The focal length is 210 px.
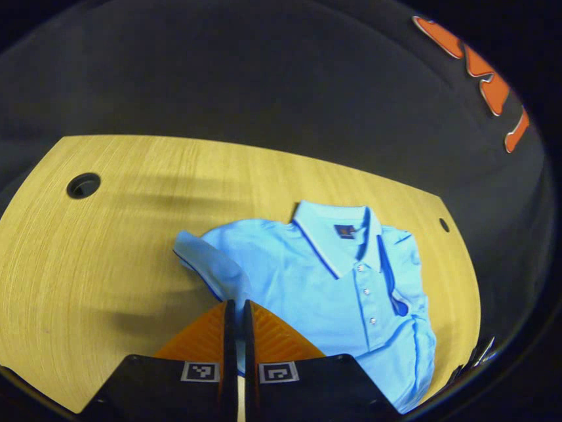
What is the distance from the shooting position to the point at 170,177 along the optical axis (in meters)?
0.27

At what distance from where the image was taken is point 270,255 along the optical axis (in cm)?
24.3

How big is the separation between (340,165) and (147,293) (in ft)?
1.38

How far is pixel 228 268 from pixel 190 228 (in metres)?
0.10

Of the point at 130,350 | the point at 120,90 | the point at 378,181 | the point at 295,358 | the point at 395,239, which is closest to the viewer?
the point at 295,358

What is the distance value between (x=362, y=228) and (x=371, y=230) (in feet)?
0.05

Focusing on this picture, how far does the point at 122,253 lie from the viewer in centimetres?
17.3

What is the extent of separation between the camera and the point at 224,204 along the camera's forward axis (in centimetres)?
27.1

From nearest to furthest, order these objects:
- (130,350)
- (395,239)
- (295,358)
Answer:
(295,358), (130,350), (395,239)

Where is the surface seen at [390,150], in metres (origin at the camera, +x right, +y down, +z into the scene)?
(0.233, -0.140, 0.379)

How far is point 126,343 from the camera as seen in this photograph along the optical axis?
0.12 metres

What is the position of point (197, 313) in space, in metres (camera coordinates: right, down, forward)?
(-0.076, 0.113, 0.168)

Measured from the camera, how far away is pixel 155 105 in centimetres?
24.1

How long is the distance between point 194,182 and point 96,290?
0.21 meters

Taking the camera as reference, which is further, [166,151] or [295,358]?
[166,151]

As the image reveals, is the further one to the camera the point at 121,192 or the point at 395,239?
the point at 395,239

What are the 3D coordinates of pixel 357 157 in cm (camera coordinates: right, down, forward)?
(16.2, -12.4, 40.3)

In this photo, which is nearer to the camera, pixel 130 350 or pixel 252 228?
pixel 130 350

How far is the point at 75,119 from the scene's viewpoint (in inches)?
7.88

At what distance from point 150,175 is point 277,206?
0.19 metres

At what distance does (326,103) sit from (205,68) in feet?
0.60

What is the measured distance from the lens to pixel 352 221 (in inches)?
13.21

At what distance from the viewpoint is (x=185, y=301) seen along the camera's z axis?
0.17 metres
